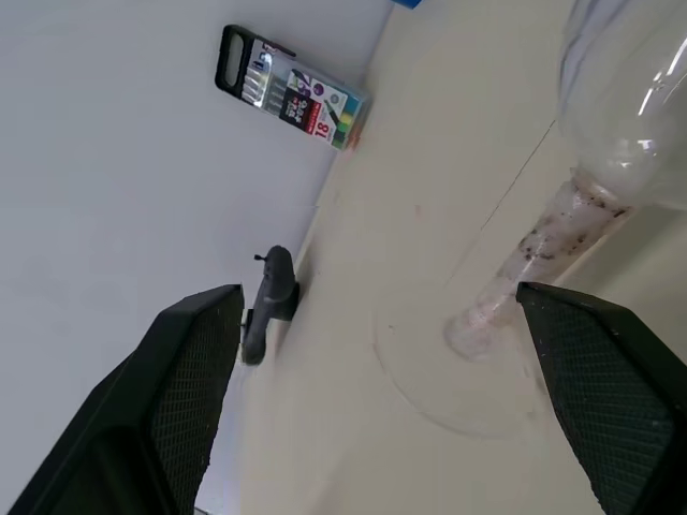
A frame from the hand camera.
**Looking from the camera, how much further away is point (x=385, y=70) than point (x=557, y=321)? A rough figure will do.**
Measured from the camera, point (x=385, y=70) sits behind point (x=557, y=321) by 380 millimeters.

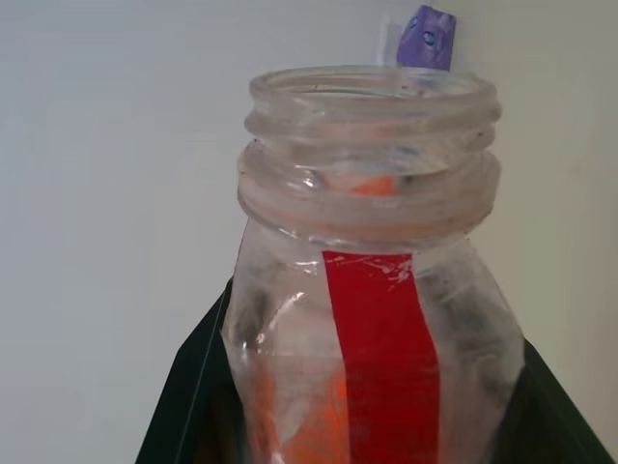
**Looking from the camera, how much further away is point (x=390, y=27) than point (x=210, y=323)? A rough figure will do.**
Measured from the camera, point (x=390, y=27) sits behind point (x=210, y=323) by 530 millimeters.

